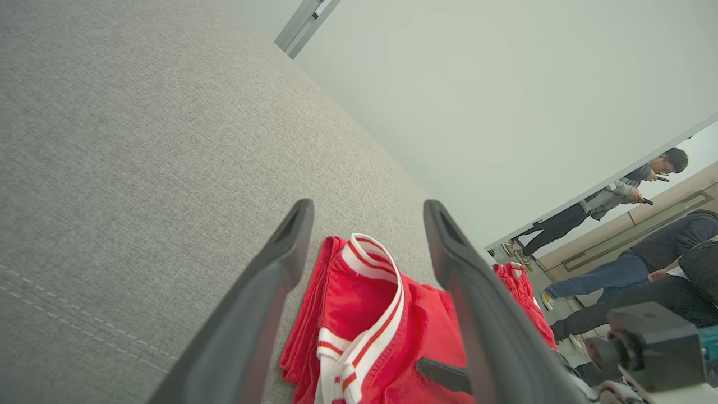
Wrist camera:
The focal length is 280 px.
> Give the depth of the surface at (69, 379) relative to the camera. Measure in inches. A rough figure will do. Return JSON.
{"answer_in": 5}
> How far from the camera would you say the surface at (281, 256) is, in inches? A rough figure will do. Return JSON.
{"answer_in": 3}
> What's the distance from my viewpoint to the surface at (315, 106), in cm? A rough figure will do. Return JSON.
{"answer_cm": 38}
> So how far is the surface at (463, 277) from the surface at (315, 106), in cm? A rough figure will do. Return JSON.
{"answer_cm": 35}
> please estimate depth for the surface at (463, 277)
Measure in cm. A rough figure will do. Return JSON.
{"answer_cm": 7}
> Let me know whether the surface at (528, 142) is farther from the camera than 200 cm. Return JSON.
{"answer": false}
